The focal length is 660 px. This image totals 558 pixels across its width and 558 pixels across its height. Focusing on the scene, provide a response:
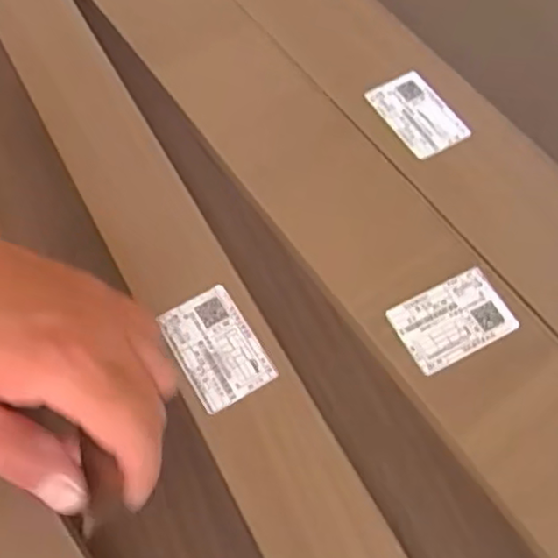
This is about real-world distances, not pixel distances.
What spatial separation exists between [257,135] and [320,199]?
5.9 centimetres

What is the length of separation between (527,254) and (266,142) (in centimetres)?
16.6

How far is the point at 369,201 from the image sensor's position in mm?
384

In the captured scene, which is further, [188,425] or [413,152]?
[413,152]

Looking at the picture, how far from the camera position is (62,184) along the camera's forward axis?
0.389 metres

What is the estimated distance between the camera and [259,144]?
0.402 metres

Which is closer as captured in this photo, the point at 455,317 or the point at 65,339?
the point at 65,339

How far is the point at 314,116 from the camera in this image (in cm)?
41.0

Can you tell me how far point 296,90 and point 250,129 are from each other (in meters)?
0.042

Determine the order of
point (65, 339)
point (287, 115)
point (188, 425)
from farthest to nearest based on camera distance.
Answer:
point (287, 115) > point (188, 425) > point (65, 339)

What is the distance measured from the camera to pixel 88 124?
403 millimetres

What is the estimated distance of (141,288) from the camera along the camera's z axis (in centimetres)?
35.3

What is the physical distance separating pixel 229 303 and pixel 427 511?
0.144 meters

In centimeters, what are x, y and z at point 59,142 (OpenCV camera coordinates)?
(-13.1, -8.2, 39.5)

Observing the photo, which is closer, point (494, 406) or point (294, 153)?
point (494, 406)

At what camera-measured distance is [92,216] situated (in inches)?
14.62

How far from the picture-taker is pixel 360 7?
457mm

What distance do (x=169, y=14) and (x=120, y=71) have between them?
6.2cm

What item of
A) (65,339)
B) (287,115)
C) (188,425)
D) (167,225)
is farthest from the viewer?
(287,115)

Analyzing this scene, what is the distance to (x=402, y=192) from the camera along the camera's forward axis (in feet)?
1.265

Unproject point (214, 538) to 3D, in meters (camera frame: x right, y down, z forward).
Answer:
(-0.031, 0.124, 0.318)

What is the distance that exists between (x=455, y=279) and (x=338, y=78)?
15.6 centimetres

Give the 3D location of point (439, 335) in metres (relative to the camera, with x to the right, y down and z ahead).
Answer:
(0.084, 0.029, 0.345)
